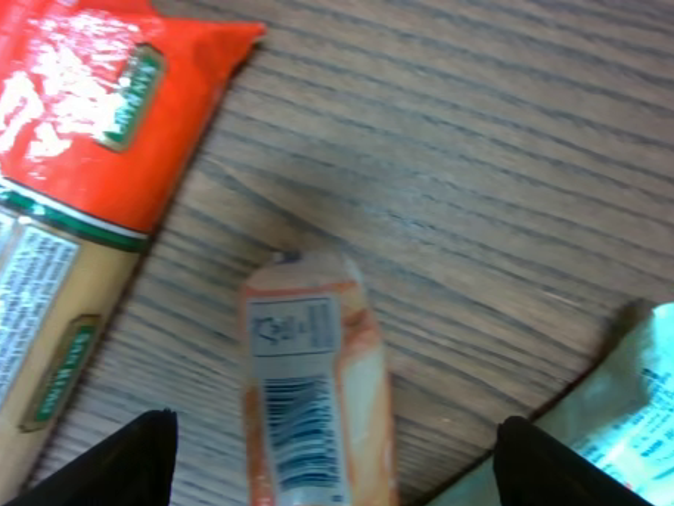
Would taping a card over the left half of the image leave the teal packet at pixel (654, 421) mostly uncovered?
yes
Starting at the middle of the photo, does the path to the teal packet at pixel (654, 421) head away from or towards the left border?
away from
